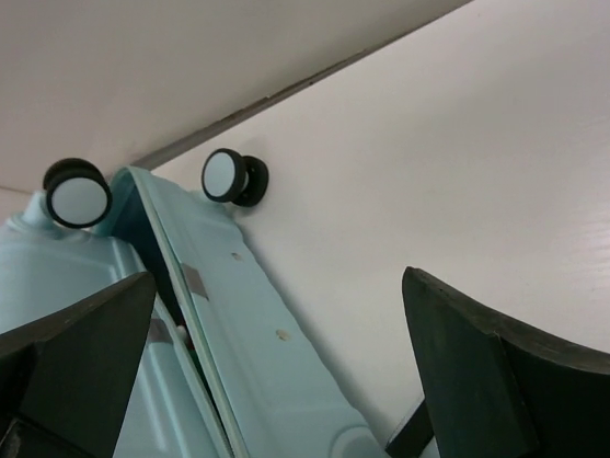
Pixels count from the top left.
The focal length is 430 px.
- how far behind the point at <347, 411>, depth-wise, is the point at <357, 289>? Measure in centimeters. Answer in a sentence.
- Along the depth axis, the point at <357, 289> lies beyond the point at <347, 411> by 4.9 cm.
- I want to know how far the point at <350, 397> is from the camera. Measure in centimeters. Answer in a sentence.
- From the look of it, the point at <350, 397> is 33.3 cm from the camera.
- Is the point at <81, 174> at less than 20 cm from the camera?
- no
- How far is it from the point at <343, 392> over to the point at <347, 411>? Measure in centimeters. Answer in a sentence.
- The estimated distance from the point at <347, 411> to the point at <343, 392> is 3.8 cm.
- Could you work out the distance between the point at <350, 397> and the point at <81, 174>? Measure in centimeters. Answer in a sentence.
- Measured point to point, the point at <350, 397> and the point at <81, 174> are 29.0 cm apart.
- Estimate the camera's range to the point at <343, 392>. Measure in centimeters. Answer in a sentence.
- The camera depth at the point at <343, 392> is 33.9 cm.
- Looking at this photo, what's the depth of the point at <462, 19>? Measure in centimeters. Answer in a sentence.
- Measured from the camera, the point at <462, 19> is 33.2 cm away.
